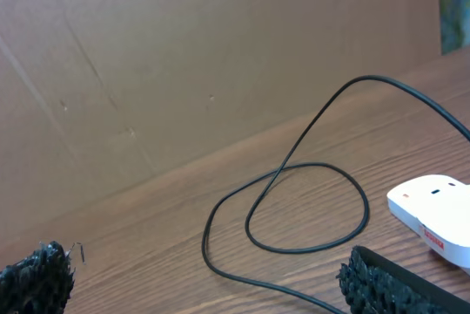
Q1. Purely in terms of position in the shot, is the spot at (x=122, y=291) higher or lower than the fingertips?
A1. In the shot, the spot at (x=122, y=291) appears lower than the fingertips.

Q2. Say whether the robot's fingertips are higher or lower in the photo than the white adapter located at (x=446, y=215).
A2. In the photo, the robot's fingertips appear lower than the white adapter located at (x=446, y=215).

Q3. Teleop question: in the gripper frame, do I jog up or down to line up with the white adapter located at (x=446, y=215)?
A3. Move the gripper down.

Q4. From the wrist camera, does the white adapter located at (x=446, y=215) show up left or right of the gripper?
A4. Right, I think.

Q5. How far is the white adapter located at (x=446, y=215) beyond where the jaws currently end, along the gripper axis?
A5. Roughly 11.2 centimeters.

